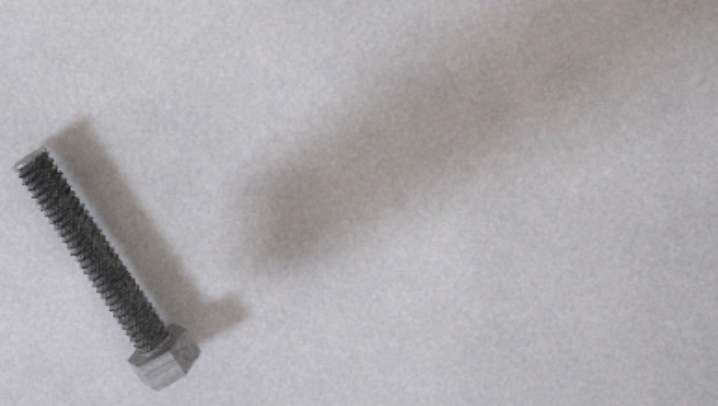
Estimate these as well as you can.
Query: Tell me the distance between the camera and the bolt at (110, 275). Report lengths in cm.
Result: 13.4cm
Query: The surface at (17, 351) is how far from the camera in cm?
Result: 14.3cm
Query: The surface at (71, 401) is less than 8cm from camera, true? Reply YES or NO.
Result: NO
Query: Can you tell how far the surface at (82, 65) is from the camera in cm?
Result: 13.0cm
